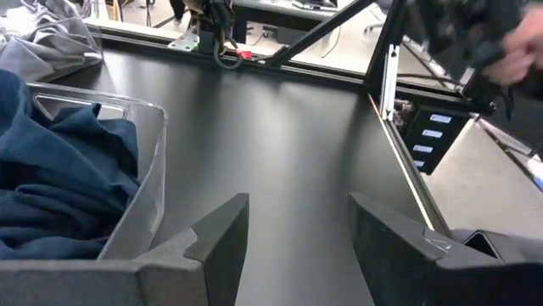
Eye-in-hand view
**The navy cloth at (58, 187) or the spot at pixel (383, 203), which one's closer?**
The navy cloth at (58, 187).

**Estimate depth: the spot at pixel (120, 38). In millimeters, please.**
It's about 571 mm away.

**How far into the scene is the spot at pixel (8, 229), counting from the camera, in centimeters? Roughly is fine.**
Roughly 15 cm.

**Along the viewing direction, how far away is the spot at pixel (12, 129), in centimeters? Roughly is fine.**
17 cm or so.

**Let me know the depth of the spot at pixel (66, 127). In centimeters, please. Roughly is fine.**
Roughly 21 cm.

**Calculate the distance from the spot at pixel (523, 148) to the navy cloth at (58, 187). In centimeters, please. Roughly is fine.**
About 318 cm, straight-line.

